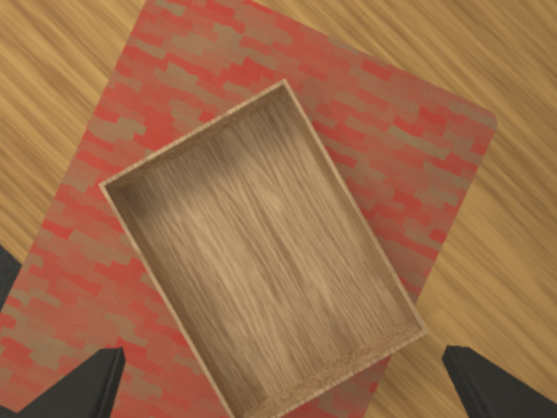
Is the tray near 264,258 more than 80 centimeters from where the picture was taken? no
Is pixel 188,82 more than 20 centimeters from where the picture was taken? yes
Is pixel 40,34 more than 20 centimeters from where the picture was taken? yes
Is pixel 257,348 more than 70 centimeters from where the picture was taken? no
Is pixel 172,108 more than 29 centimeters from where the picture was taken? yes
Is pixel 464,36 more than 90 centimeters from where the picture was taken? no
